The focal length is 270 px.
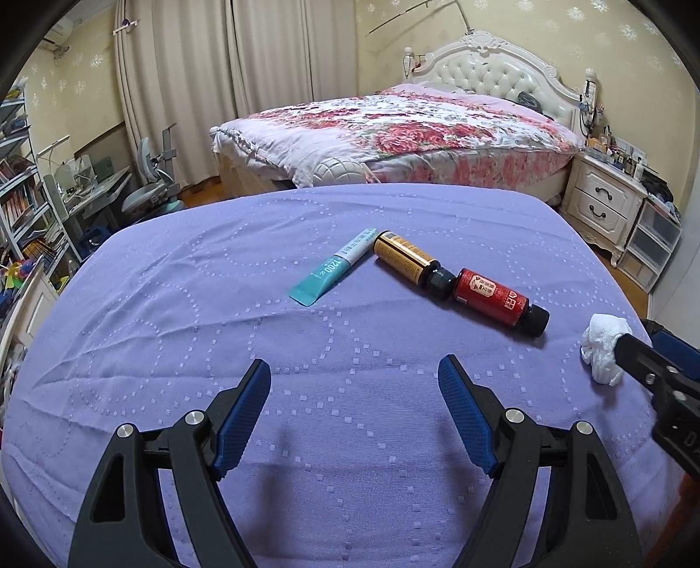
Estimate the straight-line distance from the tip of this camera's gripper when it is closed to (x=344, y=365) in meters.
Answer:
0.026

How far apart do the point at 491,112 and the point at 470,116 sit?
0.461m

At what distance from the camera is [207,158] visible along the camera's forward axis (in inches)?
81.96

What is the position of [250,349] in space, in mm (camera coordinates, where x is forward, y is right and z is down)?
(165, -68, 37)

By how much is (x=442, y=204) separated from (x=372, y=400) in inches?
9.35

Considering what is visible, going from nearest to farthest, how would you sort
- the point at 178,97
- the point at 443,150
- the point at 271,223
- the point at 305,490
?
the point at 305,490 → the point at 271,223 → the point at 443,150 → the point at 178,97

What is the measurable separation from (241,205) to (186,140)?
7.981 feet

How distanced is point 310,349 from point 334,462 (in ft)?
0.237

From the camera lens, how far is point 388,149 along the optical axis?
495mm

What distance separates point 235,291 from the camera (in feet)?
0.677

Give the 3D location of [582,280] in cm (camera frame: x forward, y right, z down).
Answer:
(18.5, 21.6, -1.3)

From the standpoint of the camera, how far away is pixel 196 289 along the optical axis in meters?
0.211

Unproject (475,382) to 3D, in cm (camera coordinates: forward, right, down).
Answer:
(13.8, 7.0, 5.1)

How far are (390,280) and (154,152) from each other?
2.706 m

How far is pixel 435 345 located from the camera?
159 millimetres

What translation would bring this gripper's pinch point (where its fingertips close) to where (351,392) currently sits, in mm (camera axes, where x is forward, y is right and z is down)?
(11, -1, 20)

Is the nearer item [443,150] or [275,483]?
[275,483]

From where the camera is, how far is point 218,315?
0.618 ft

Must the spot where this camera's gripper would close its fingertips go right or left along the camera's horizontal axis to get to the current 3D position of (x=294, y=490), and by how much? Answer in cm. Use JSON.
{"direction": "left", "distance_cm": 2.9}

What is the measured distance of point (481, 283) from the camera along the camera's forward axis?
0.539 feet

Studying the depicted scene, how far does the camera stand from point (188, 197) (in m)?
2.152

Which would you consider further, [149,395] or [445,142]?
[445,142]

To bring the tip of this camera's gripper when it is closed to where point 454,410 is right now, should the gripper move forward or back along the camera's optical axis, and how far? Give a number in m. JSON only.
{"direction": "back", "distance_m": 0.038}

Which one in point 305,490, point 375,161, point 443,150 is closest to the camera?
point 305,490

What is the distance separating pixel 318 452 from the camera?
0.118 metres

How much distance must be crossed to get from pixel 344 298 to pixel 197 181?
2752mm

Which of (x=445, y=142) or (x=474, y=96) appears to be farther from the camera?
(x=474, y=96)
